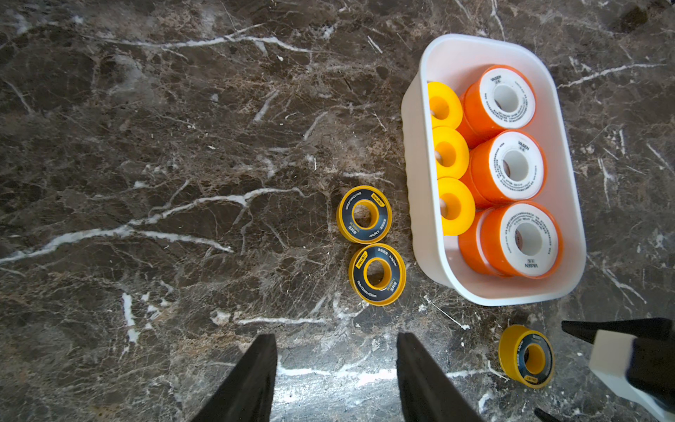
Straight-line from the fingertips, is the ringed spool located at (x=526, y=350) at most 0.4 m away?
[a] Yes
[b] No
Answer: [a] Yes
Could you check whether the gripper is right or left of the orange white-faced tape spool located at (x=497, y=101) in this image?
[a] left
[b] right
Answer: [a] left
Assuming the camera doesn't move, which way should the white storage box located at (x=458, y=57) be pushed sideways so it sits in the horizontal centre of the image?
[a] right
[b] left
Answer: [b] left
